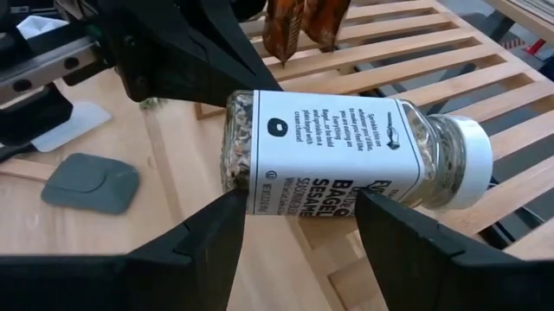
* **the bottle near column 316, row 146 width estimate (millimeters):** 42
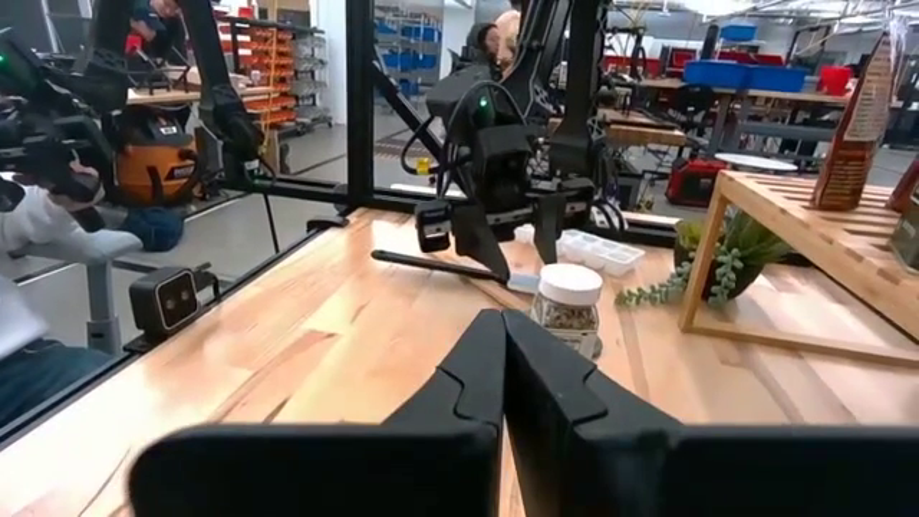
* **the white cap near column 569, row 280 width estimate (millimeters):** 43
